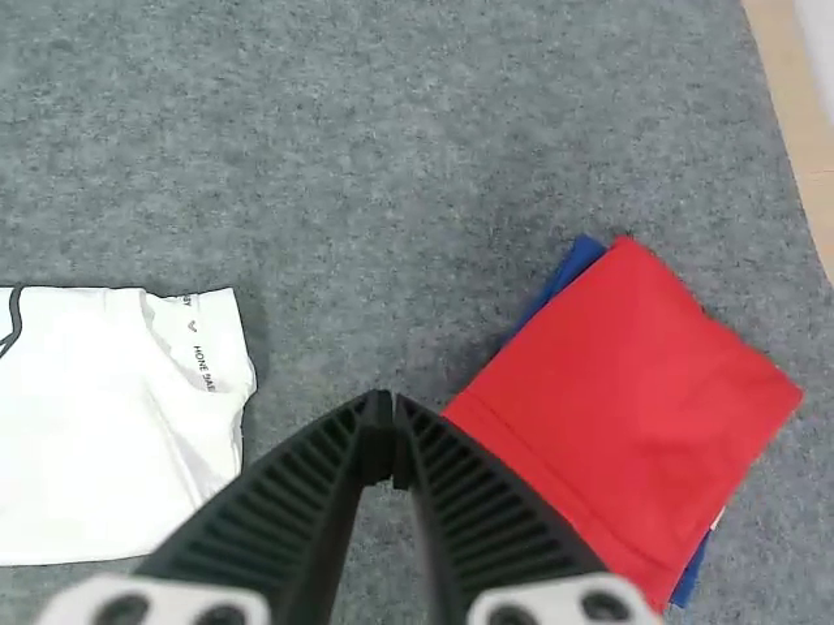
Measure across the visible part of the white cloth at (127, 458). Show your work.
Physical size ≈ 13.3 cm
Opposite edges: (127, 289), (127, 555)
Size in pixels = 555 - 289 = 266 px
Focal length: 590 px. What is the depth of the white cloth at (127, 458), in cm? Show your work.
Distance from the camera = focal length * physical size / size in pixels = 590 * 13.3 / 266 = 29.5 cm
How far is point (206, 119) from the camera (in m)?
0.35
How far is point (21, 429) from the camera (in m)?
0.29
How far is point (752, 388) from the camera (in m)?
0.34
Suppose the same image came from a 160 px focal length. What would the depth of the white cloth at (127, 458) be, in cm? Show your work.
Distance from the camera = focal length * physical size / size in pixels = 160 * 13.3 / 266 = 8.0 cm
